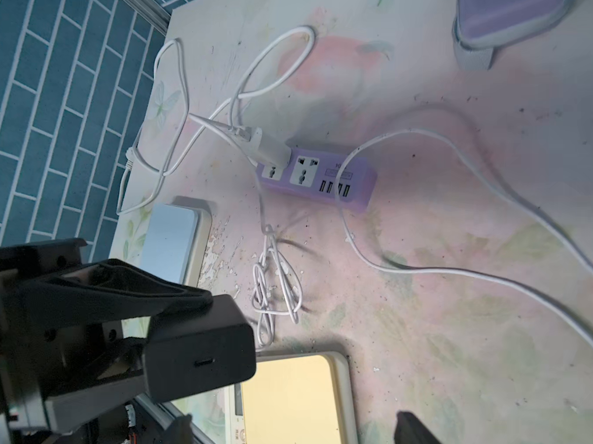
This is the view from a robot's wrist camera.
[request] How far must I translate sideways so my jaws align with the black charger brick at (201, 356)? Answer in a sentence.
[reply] The left-right offset of the black charger brick at (201, 356) with respect to the end effector is 37 millimetres to the left.
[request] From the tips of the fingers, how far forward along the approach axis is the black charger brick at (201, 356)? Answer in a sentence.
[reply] The remaining forward travel before the fingers are even with the black charger brick at (201, 356) is 33 millimetres.
